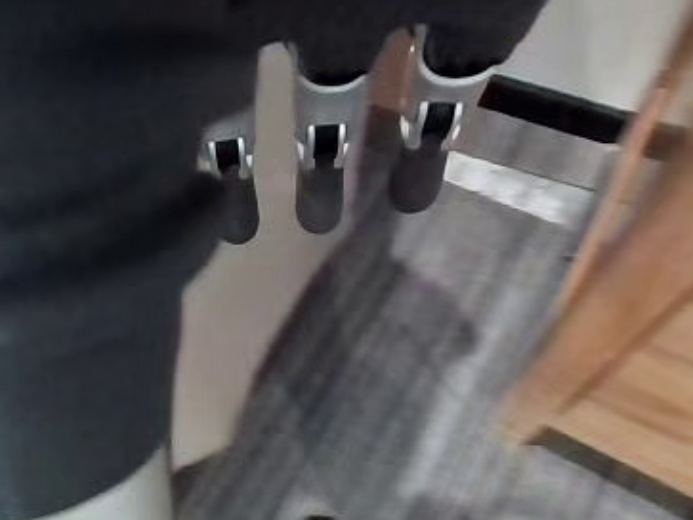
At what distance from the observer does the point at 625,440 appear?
50.2cm

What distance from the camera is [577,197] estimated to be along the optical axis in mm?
771

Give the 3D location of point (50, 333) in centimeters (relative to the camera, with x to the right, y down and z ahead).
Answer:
(-3.5, 0.9, 6.7)

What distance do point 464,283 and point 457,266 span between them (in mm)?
22

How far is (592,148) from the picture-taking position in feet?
2.59

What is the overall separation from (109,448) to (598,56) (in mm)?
820

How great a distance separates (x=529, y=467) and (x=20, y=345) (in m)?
0.63

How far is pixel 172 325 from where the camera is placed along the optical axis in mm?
84

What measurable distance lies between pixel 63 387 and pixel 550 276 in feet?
2.32

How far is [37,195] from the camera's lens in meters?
0.06

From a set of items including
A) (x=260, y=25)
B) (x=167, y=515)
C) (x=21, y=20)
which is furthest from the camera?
(x=167, y=515)

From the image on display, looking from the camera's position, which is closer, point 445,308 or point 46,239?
point 46,239

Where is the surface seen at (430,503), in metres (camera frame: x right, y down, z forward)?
(0.081, 0.239, 0.606)

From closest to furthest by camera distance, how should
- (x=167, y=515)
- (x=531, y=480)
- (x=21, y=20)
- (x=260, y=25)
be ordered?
(x=21, y=20) < (x=260, y=25) < (x=167, y=515) < (x=531, y=480)

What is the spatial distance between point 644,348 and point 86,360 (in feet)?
1.22

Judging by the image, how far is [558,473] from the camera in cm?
62.3

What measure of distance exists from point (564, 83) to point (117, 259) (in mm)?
857

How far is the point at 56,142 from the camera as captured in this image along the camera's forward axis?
59mm

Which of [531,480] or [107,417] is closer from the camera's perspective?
[107,417]

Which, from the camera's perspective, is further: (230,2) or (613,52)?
(613,52)

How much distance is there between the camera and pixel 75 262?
0.07 m

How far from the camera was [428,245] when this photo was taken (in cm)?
74.8

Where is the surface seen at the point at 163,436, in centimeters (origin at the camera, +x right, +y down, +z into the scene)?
(-3.0, 2.9, 9.4)
